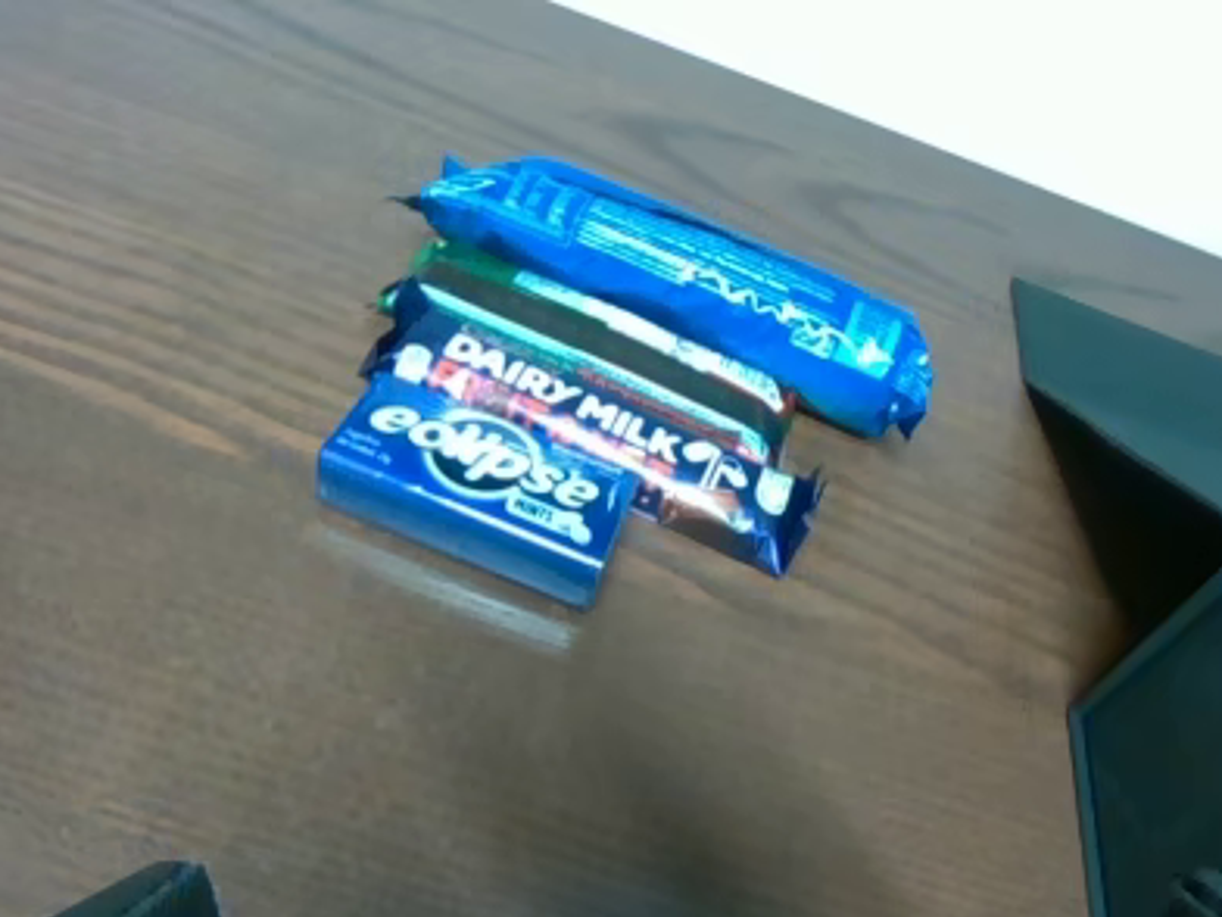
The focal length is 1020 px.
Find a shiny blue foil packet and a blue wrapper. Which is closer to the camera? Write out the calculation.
Shiny blue foil packet: at (749, 300), depth ≈ 32.5 cm
Blue wrapper: at (444, 472), depth ≈ 26.2 cm
Depths: 26.2 < 32.5
Closer: blue wrapper
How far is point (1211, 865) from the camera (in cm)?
22.9
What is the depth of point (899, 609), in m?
0.311
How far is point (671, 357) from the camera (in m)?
0.324
